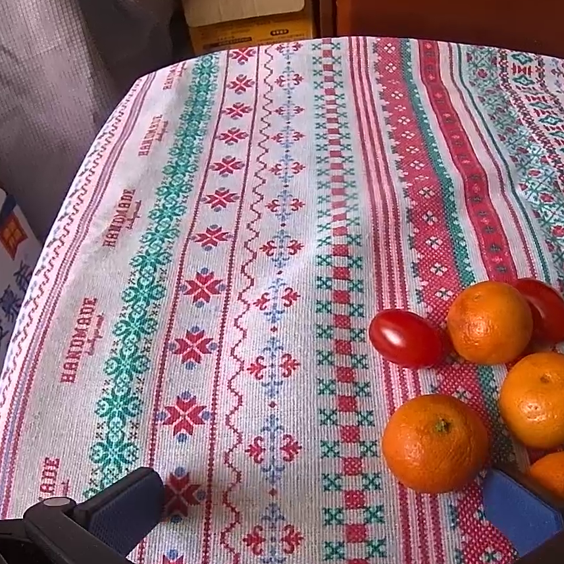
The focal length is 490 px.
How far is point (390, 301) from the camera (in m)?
0.196
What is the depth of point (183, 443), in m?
0.163
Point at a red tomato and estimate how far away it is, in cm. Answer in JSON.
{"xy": [406, 340], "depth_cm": 17.0}
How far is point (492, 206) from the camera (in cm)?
22.3
